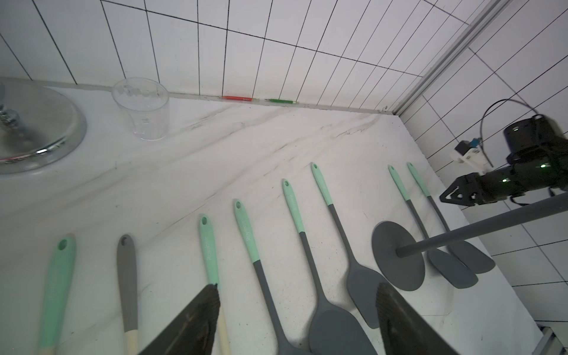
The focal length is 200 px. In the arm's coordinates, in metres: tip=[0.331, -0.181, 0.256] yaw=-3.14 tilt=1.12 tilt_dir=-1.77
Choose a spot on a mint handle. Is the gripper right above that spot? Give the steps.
Mint handle: pixel (243, 222)
Going straight down, the gripper lands at: (226, 314)
Gap right in the image ~ 0.004 m
Gap up in the image ~ 0.124 m
Image right, in the arm's axes = (cos(yaw), sin(yaw)) = (cos(-3.14), sin(-3.14)) = (-1.000, -0.002)
Image up, in the arm's axes = (-sin(yaw), cos(yaw)) = (0.002, -1.000)
Move = gap right * image right + gap up * image up = 0.004 * (-1.000, -0.002) + 0.124 * (0.002, -1.000) = (-0.004, -0.124) m
Target = tip + move = (0.331, -0.181) + (-0.004, -0.124) = (0.327, -0.305) m
Distance to move = sqrt((-0.004)**2 + (-0.124)**2) = 0.124 m
Lined up (within 0.02 m)? 0.124 >= 0.02, so no
